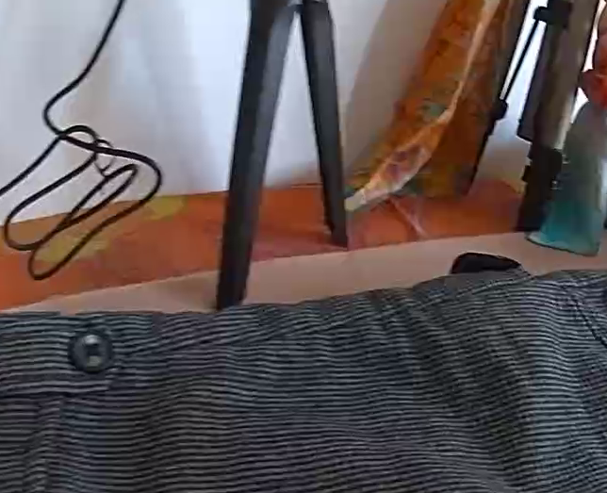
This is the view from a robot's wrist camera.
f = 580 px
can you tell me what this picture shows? it shows a striped garment with a button in front of black stand legs, a tangled black cable, an orange patterned cloth and a teal translucent object against a white wall.
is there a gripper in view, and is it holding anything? no gripper can be clearly seen
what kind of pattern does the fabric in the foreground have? it has thin dark and light stripes.
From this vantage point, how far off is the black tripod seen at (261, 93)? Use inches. Around 10.1 inches
